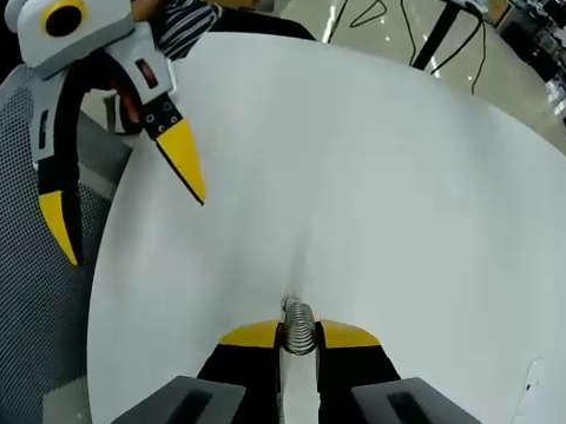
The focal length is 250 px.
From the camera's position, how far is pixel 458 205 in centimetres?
23.9

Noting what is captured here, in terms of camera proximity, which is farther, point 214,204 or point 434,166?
point 434,166

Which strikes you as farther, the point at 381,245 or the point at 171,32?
the point at 171,32

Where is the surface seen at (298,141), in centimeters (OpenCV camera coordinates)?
(1.6, -7.2, 25.0)

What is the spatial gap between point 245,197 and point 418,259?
0.581 ft

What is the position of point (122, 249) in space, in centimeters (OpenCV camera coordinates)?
(-15.6, 3.5, 20.5)

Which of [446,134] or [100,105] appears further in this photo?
[100,105]

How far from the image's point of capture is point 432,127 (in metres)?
0.272

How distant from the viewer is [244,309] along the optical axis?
196 millimetres

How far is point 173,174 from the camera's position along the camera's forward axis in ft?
0.760

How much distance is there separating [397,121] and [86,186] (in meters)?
0.365

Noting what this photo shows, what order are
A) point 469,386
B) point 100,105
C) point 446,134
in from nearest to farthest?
1. point 469,386
2. point 446,134
3. point 100,105

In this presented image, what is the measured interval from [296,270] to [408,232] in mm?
118

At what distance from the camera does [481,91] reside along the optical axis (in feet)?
4.367

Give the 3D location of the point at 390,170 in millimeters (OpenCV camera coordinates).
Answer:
(114, -45, 246)

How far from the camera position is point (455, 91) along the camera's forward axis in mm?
304

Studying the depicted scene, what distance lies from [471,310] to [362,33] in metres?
1.863

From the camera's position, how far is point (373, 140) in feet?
0.843

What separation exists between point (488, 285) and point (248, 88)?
1.219ft

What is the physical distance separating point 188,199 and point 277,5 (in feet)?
6.627

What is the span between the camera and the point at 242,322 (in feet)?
0.631

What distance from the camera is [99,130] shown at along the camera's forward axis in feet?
0.661

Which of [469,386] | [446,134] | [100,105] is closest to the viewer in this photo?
[469,386]
